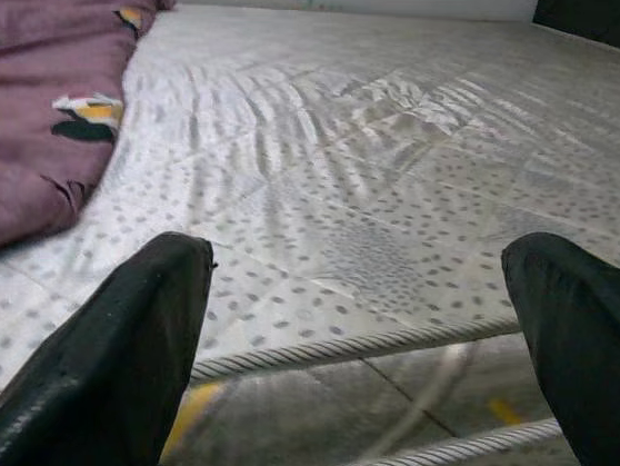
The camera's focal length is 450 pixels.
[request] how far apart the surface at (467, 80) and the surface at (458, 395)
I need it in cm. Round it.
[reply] About 67 cm
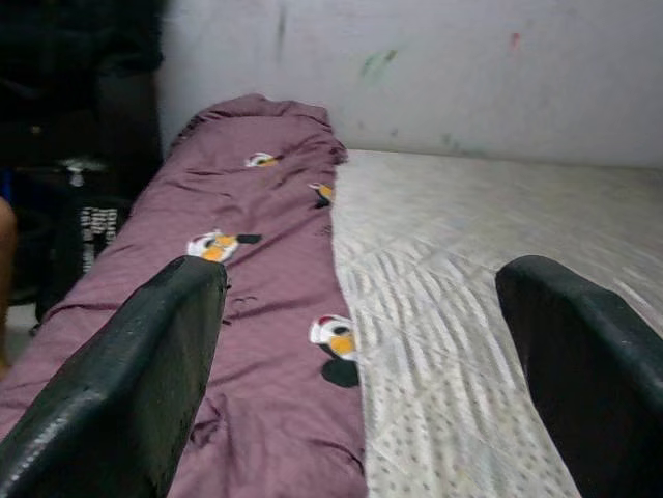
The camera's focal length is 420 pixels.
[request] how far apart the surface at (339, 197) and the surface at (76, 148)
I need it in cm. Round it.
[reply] About 67 cm
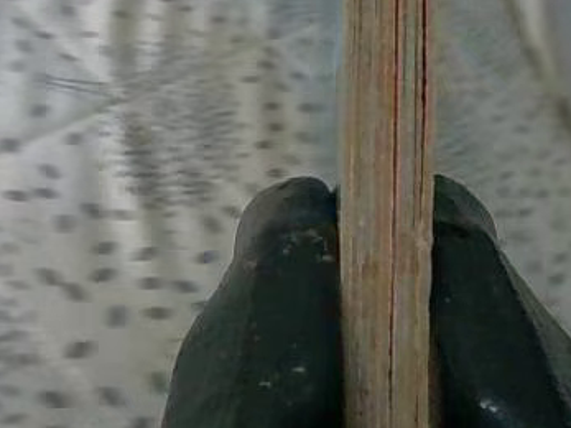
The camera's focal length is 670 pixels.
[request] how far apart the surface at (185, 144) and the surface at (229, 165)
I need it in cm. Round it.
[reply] About 2 cm
